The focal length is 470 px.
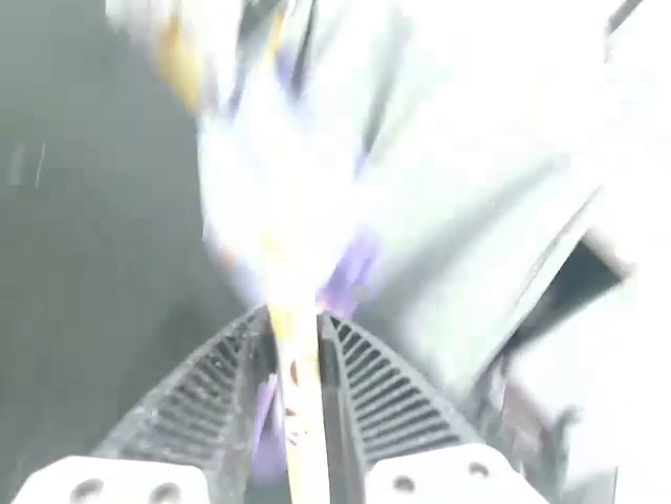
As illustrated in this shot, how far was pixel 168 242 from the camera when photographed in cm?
46.3

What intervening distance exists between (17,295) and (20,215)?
8.3 centimetres

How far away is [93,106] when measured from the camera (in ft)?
1.798

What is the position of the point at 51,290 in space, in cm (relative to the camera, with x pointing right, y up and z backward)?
(-21.5, -3.5, -37.1)

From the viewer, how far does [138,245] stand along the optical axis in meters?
0.443

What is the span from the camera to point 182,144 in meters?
0.581

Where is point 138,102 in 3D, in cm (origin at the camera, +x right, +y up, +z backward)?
(-23.8, 17.9, -59.8)

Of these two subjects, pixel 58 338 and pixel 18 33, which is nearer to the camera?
pixel 58 338

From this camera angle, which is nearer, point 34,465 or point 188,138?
point 34,465

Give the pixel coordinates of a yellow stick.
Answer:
(299,421)

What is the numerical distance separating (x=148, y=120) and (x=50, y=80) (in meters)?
0.109

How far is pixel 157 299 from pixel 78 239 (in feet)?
0.284

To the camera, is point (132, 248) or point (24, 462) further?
point (132, 248)

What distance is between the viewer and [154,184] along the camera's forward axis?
0.509 metres

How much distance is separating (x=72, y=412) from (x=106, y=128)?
0.330 metres

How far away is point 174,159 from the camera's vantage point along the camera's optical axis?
55.3 cm

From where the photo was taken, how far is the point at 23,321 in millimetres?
345

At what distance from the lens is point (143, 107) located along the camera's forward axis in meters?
0.593
